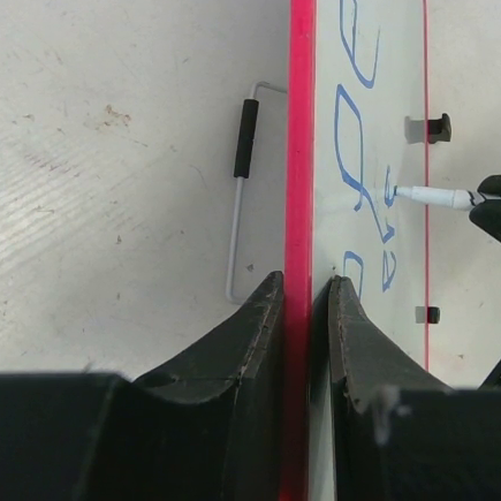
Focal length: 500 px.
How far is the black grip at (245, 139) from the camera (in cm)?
34.4
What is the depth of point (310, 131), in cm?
12.7
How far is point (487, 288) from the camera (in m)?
0.46
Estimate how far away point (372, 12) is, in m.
0.21
